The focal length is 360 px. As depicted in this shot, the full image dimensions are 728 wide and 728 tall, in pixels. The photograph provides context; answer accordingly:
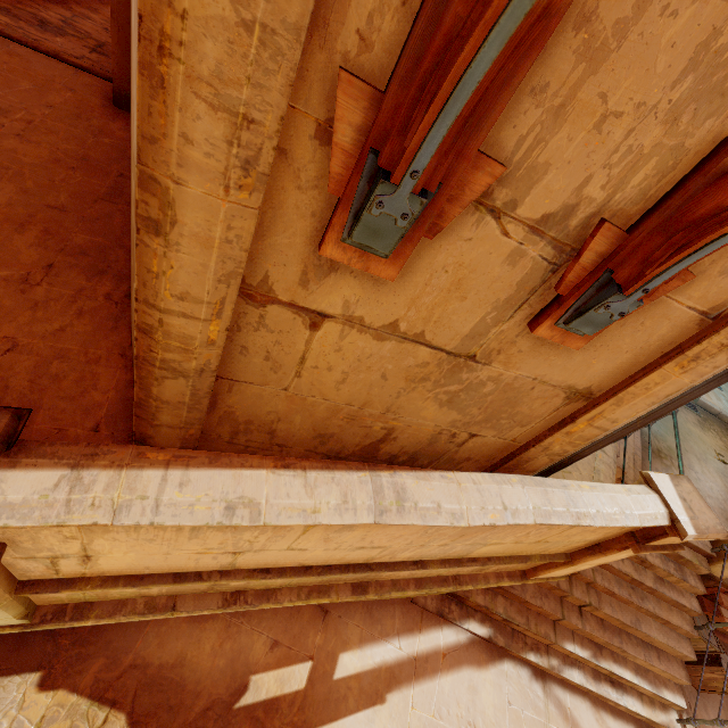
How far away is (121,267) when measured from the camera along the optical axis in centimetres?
370

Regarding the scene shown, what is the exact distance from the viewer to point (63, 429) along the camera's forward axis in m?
2.59

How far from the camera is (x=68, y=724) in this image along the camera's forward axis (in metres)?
2.81

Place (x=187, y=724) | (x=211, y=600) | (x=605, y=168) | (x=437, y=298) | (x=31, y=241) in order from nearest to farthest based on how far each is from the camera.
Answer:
(x=605, y=168) → (x=437, y=298) → (x=211, y=600) → (x=187, y=724) → (x=31, y=241)

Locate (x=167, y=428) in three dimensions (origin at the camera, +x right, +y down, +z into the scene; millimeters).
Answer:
(-1102, 361, 2045)

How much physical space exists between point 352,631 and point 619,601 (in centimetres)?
451

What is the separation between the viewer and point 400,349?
1.82 m

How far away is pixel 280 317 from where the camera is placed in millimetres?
1618

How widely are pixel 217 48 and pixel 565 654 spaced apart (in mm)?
7644

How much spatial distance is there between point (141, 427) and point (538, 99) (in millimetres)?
2312

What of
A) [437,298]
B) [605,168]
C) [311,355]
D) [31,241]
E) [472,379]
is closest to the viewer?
[605,168]

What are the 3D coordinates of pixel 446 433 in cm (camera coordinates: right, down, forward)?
(56, 48, 247)

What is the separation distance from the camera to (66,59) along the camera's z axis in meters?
5.71

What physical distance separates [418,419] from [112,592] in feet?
7.70

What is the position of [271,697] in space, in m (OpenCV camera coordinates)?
(-0.90, 3.23, 3.52)

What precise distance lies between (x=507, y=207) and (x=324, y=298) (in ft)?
2.54

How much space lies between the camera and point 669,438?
27.2ft

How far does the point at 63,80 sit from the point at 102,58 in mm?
1488

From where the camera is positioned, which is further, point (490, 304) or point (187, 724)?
point (187, 724)

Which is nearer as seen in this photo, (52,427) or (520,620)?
(52,427)

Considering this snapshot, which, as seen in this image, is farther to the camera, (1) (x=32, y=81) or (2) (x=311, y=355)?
(1) (x=32, y=81)

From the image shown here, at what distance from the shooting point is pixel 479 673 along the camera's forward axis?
4.83m

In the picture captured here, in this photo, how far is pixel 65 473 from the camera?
1.46 metres
